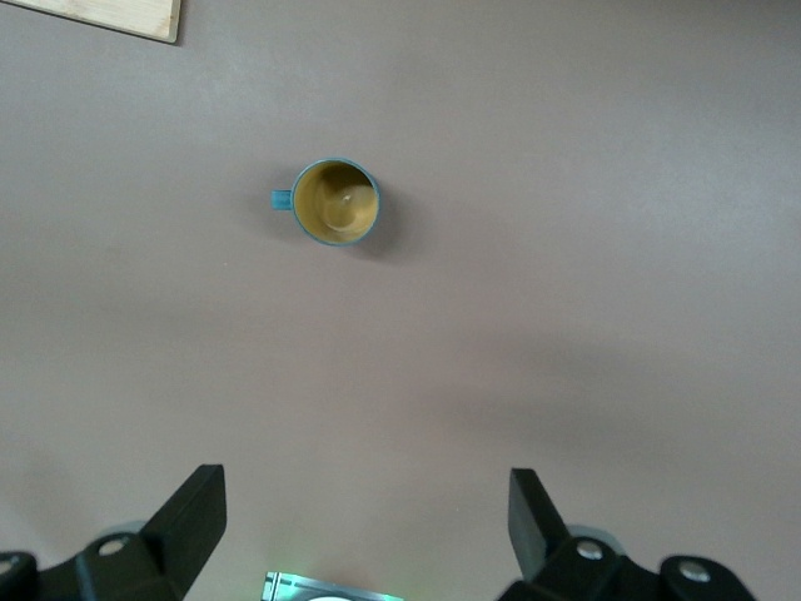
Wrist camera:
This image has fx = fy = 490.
Prompt: Would the handle sit on the right once the photo is rotated through 180 degrees?
Response: yes

Prompt: Do you disagree or agree: the gripper isn't to the right of the handle in the wrist camera image.
Response: disagree

